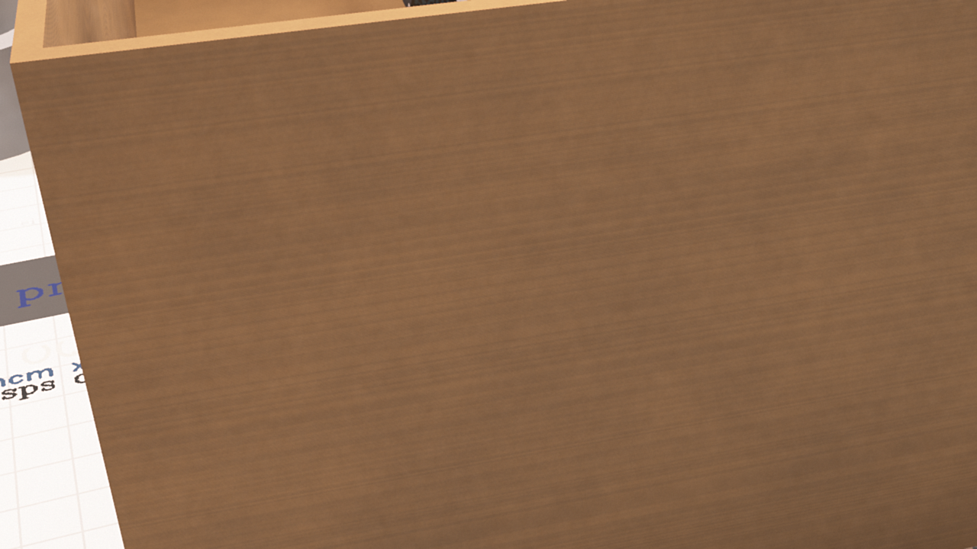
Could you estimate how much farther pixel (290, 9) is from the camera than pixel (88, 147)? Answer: 45.9 cm
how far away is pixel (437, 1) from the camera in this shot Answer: 65.1 cm
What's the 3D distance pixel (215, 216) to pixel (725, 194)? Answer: 10.5 cm
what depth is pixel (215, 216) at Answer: 24.7 cm
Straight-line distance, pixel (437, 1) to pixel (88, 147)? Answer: 43.5 cm
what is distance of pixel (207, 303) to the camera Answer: 25.7 cm
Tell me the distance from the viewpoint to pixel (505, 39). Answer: 24.3 cm
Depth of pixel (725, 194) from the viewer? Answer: 27.4 cm
